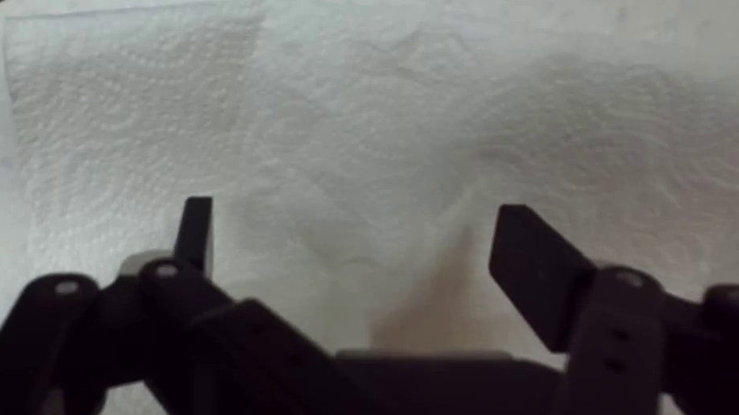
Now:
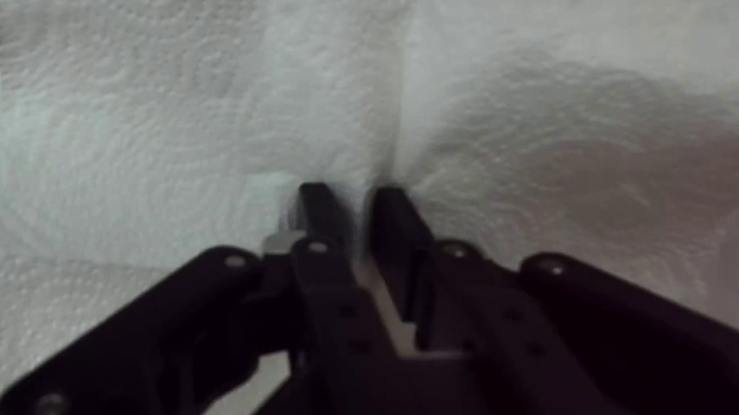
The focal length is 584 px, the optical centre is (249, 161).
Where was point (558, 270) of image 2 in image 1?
on the gripper
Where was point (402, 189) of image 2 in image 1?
moved
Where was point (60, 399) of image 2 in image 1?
on the gripper
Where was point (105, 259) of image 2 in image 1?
[36, 218]
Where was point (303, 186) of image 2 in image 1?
moved
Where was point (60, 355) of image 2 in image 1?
on the gripper
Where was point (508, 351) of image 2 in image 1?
on the gripper
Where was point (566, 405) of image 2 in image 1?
on the gripper
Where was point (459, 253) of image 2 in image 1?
on the gripper
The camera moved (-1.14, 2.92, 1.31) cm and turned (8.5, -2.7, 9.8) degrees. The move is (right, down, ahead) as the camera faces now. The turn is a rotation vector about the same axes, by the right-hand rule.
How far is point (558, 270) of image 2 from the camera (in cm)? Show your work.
In image 1: it moves with the camera, so can't triangulate
Depth by eye ≈ 11.9 cm
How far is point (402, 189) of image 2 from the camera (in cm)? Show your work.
In image 1: it moved, so can't triangulate
Depth by eye ≈ 16.4 cm
